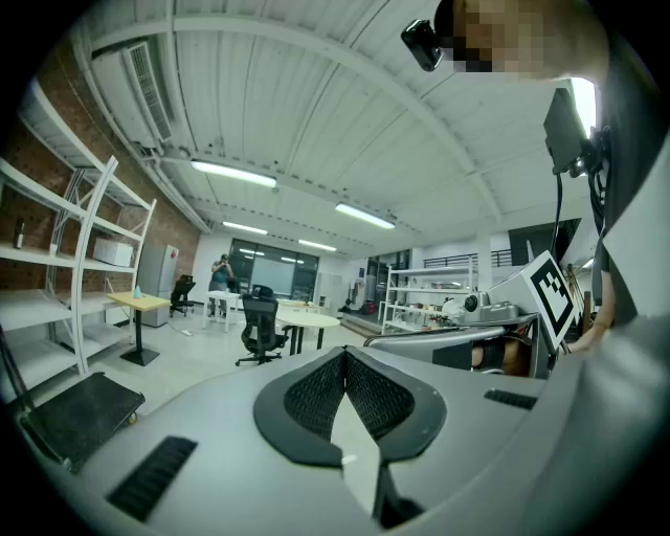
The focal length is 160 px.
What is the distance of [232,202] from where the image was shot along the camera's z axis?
3.388m

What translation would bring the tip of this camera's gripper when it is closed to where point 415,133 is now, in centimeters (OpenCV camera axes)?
(82.1, -157.2, 124.4)

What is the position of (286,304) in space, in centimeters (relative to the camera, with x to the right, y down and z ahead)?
(-137.0, 89.2, 379.4)

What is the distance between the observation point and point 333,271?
21.162 feet

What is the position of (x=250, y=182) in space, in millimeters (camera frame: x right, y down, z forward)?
(-1745, -1666, 2597)

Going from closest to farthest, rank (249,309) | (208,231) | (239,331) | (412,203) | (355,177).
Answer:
(249,309)
(355,177)
(412,203)
(239,331)
(208,231)

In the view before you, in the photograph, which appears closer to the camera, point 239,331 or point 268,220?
point 239,331

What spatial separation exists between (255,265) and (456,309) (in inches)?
248.07

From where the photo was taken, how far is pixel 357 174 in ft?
7.345

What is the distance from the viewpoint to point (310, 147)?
178.0 centimetres

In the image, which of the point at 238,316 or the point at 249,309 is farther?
the point at 238,316

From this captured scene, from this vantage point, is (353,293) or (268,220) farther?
(353,293)

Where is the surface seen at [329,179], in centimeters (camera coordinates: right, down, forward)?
(-19.7, -149.3, 243.5)

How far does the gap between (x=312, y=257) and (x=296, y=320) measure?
456.7 centimetres

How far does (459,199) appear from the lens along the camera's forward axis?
2.292 m

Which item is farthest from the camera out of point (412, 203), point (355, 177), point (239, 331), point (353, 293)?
point (353, 293)

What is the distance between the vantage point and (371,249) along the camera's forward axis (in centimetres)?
569.4

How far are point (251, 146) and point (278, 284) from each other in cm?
504.2

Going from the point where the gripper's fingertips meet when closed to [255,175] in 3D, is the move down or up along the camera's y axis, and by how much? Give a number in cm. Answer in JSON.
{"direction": "up", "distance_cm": 132.9}

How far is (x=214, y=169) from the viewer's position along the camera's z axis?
159.8cm

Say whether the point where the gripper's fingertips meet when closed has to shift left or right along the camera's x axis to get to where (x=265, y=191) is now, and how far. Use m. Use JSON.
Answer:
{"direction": "left", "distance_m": 1.563}

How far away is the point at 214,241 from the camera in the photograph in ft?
16.223

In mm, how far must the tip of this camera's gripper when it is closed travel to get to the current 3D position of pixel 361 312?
6640

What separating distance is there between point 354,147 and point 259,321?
2522 millimetres

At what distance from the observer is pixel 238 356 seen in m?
2.060

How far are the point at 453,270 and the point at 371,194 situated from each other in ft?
7.209

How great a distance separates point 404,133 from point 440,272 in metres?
2.766
